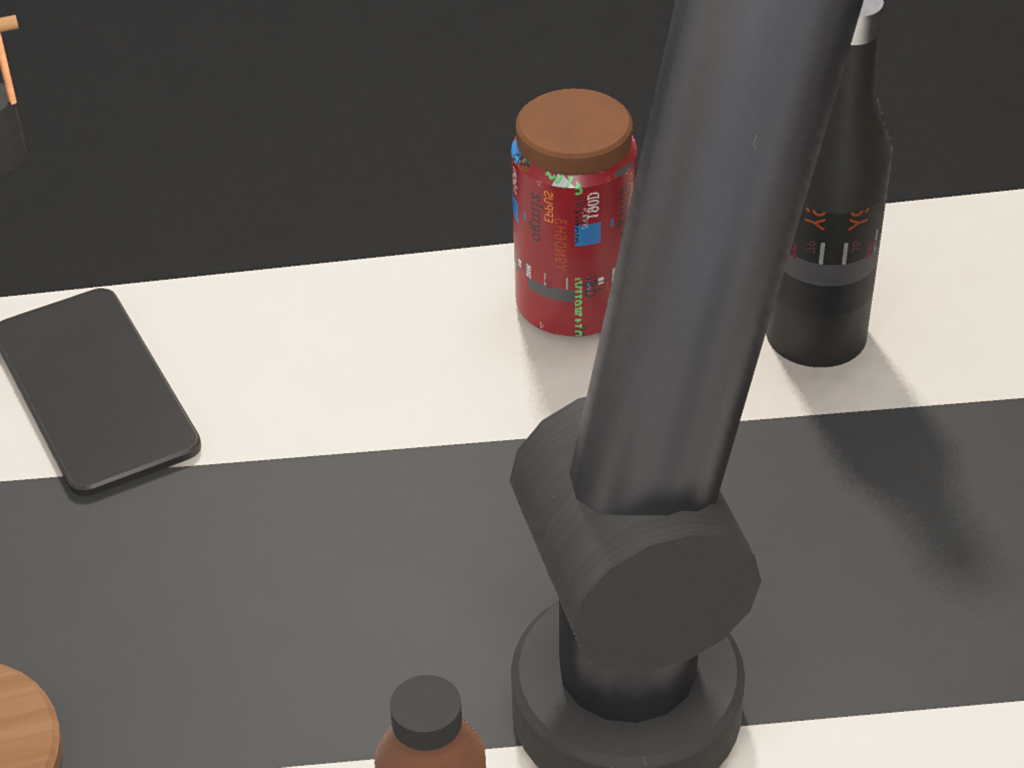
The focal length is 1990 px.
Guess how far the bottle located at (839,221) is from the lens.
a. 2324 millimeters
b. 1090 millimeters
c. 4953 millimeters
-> b
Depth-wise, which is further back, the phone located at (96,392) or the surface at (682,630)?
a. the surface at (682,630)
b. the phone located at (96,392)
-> b
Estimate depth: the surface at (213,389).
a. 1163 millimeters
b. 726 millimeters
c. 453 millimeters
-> a
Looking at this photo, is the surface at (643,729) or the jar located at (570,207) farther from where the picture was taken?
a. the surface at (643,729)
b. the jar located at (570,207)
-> b
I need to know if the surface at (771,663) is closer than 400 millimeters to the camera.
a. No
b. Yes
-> a
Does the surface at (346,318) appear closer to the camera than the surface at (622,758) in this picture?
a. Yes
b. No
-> b
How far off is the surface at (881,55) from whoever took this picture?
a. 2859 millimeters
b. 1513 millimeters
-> a
